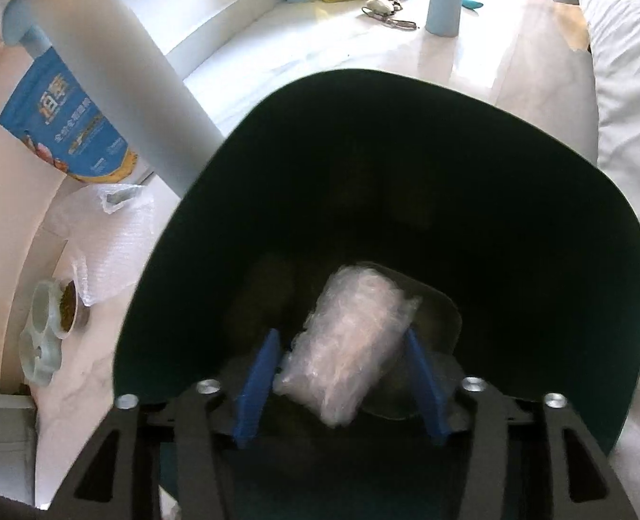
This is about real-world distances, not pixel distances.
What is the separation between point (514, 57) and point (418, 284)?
0.636m

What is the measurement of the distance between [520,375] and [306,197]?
21.0 centimetres

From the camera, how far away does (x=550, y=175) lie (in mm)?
110

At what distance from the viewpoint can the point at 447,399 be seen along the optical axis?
0.070m

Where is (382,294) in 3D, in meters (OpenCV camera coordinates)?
(0.023, 0.013, 0.105)

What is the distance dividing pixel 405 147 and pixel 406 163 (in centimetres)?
1.4

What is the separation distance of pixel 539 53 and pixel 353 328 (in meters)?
0.879

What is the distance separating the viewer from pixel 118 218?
48.5 cm

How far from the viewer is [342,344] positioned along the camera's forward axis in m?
0.097

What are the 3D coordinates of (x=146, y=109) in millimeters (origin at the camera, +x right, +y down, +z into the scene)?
(-113, -95, 145)

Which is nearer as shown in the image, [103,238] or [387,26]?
[103,238]

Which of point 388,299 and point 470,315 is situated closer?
point 388,299

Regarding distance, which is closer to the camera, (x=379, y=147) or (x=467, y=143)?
(x=467, y=143)

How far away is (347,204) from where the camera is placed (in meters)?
0.228

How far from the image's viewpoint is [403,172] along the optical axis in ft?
0.578

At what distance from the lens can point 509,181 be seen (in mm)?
133

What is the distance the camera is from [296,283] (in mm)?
263
